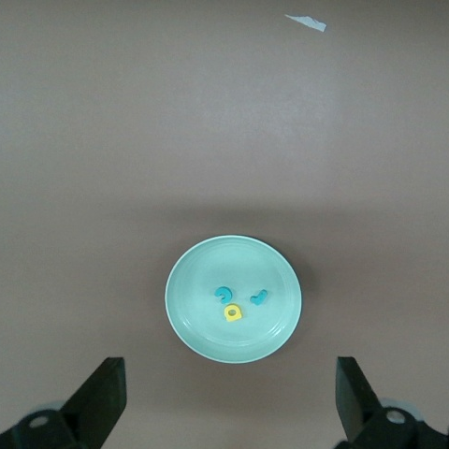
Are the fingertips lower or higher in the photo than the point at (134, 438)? Higher.
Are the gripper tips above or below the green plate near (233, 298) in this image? Below.
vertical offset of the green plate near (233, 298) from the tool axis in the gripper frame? 3.0 inches down.
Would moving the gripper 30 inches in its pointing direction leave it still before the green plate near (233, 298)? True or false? False.
